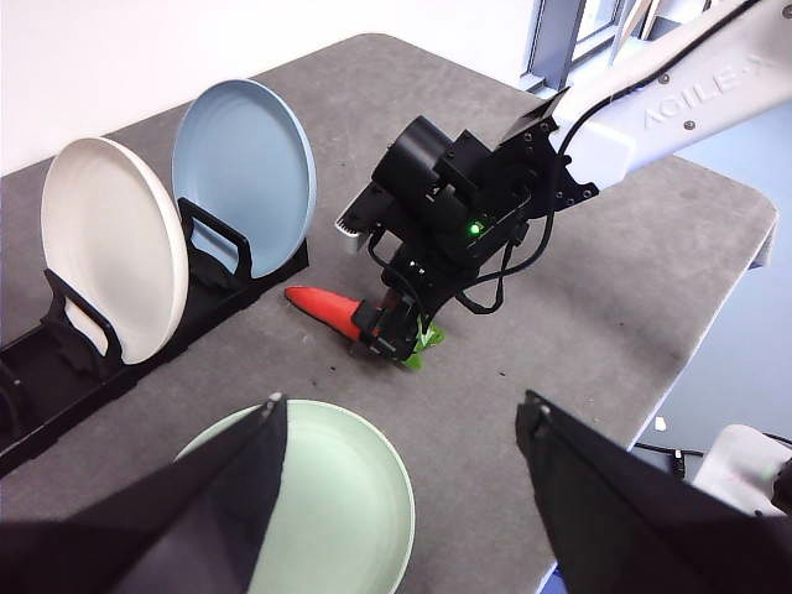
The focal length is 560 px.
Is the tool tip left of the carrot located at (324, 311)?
No.
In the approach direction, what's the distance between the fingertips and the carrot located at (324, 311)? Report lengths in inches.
Roughly 16.2 inches ahead of the tips.
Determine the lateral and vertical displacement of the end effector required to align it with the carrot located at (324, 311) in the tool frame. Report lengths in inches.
Shift 3.2 inches left and 5.5 inches down.
